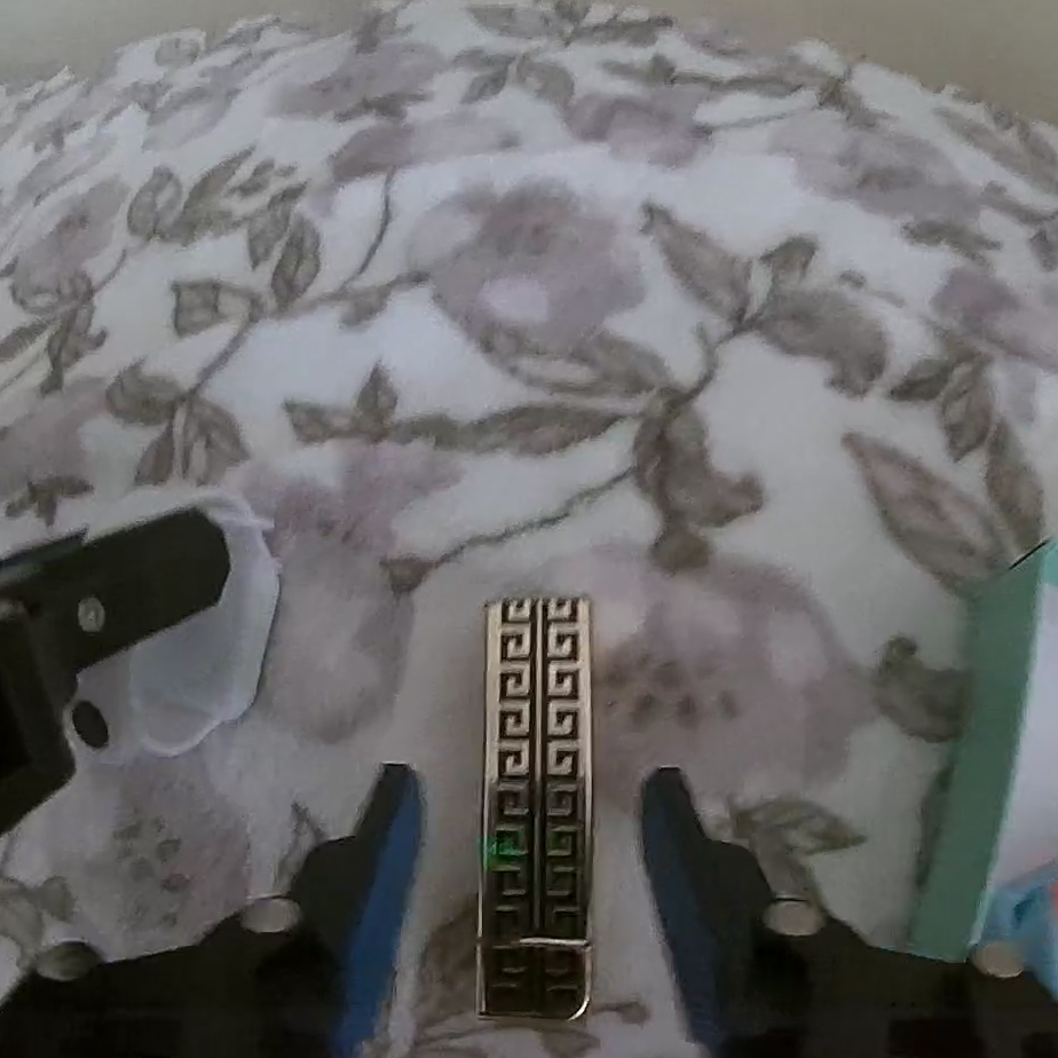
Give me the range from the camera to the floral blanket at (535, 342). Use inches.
6.7

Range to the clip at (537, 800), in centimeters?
11.6

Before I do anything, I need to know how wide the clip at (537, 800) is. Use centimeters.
1.8

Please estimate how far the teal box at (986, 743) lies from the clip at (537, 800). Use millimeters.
86

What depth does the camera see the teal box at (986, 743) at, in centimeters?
11.2

